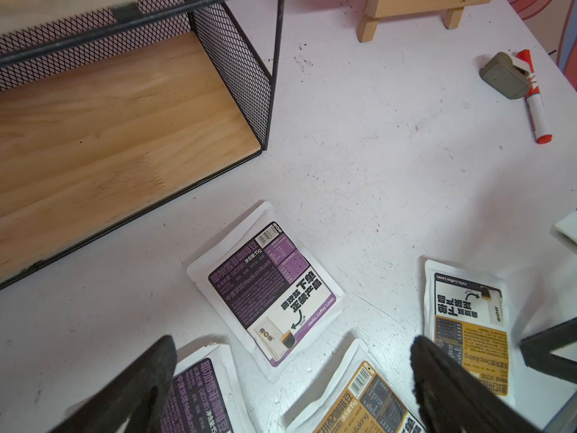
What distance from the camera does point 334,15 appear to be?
333 millimetres

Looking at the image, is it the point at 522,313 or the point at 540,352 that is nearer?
the point at 540,352

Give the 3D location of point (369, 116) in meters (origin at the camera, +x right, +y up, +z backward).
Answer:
(0.102, 0.118, -0.300)

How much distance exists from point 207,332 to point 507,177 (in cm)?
39.7

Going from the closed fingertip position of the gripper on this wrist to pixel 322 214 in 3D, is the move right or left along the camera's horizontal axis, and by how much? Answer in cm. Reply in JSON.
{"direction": "right", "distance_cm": 3.5}

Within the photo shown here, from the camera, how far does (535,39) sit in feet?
1.299

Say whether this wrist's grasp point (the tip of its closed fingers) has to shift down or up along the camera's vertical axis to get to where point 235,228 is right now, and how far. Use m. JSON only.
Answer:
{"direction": "up", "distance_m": 0.038}

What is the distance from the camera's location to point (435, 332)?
24.5 cm

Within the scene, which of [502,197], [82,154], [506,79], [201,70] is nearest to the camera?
[82,154]

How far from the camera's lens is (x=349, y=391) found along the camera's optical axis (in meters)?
0.211

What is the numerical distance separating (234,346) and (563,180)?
1.528ft

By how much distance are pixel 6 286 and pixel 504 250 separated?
48.9 centimetres

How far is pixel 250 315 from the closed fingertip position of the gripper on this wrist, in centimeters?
12.8

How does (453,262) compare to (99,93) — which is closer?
(99,93)

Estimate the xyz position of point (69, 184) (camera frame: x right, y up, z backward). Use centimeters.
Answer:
(-18.7, 2.5, -20.8)

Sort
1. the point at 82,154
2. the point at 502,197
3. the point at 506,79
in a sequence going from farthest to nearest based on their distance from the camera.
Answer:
the point at 506,79 → the point at 502,197 → the point at 82,154

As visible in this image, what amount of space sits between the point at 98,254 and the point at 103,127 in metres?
0.109

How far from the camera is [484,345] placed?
0.820 ft

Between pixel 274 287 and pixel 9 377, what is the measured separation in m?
0.207

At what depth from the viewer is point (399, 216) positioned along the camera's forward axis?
0.272 metres

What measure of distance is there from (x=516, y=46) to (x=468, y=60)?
11.0 centimetres

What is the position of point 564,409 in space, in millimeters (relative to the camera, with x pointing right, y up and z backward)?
(287, -187, -249)

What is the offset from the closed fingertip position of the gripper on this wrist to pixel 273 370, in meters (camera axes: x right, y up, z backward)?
(-0.014, -0.076, -0.116)

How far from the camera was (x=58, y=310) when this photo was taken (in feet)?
0.657

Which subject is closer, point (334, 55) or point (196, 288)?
point (196, 288)

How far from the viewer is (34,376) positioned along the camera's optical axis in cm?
18.8

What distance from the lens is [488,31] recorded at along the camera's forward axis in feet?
1.245
